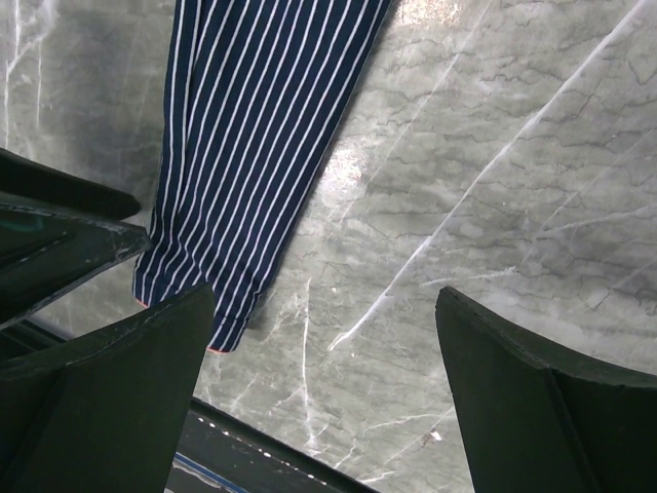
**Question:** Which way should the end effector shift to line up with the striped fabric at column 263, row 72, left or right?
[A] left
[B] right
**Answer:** [A] left

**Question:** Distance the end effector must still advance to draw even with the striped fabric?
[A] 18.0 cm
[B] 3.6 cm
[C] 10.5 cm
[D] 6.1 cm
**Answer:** [C] 10.5 cm

